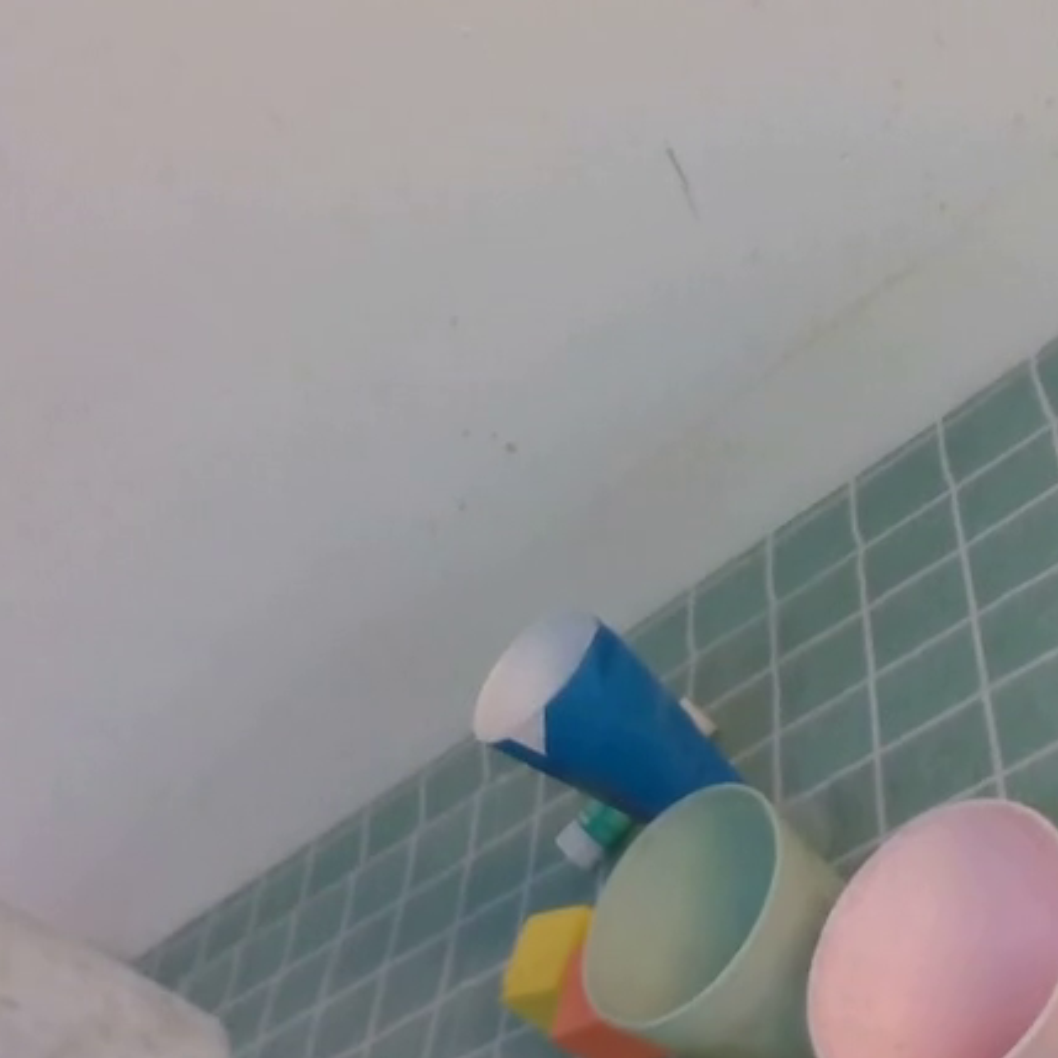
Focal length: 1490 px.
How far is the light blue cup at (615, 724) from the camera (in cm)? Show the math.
Actual size ~ 4.7 cm
Endpoints: (581, 788), (645, 669)
Size in pixels = sqrt((645 - 581)**2 + (788 - 669)**2) = 135 px
Depth = focal length * actual size / size in pixels = 1490 * 4.7 / 135 = 51.9 cm
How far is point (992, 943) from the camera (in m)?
0.363
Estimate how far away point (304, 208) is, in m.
0.537
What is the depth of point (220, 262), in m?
0.550
